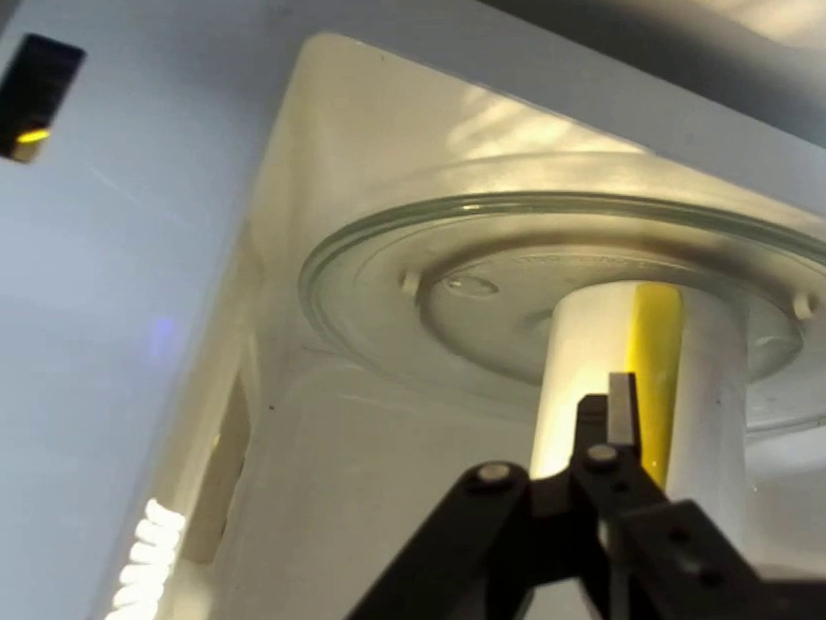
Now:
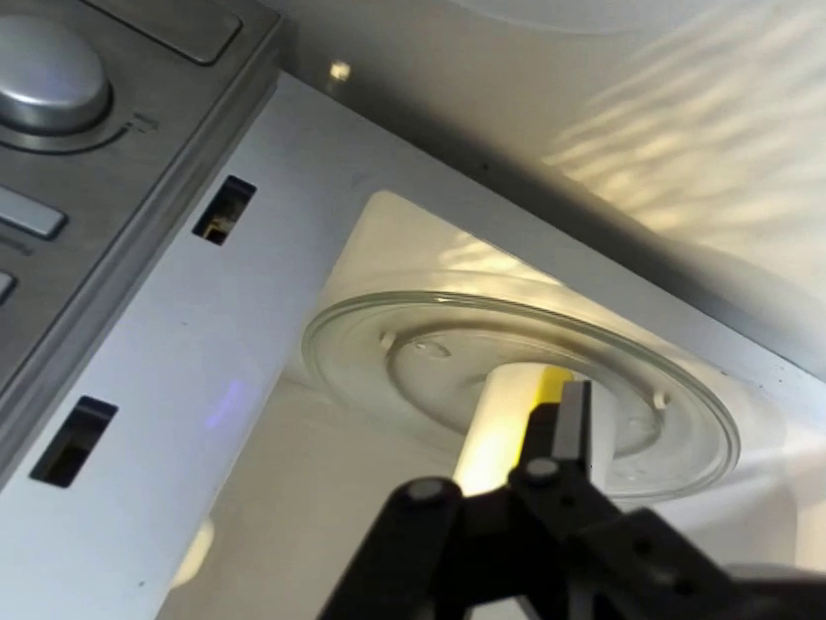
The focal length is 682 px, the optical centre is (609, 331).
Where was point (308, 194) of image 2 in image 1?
[188, 53]
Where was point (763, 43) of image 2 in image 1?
out of view
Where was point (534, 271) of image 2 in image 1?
[597, 136]
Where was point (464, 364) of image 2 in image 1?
[520, 299]
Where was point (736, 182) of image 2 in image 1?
out of view
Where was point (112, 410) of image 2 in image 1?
out of view
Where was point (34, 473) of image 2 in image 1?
out of view
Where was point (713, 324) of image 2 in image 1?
out of view
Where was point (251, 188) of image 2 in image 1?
[75, 55]
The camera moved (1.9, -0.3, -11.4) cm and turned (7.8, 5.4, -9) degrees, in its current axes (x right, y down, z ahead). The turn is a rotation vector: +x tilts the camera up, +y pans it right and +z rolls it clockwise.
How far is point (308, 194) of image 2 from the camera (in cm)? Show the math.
Same point in image 1: (188, 53)
Lens distortion: small
Without the rotation = (188, 53) rotated by (-7.8, -5.4, 9) degrees = (163, 76)
Shift in x = 163 - 308 = -145 px
Pixels from centre = 163 - 609 = -446 px
Depth = (focal length × move right - pixels from centre × move ahead) / shift = (682 × 1.9 - (-446) × (-11.4)) / (-145) = (1295.8 - 5084.4) / (-145) = -3788.6 / (-145) = 26.1 cm
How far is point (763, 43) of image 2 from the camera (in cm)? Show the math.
Same point in image 1: out of view, so can't triangulate
Depth ≈ 23.9 cm
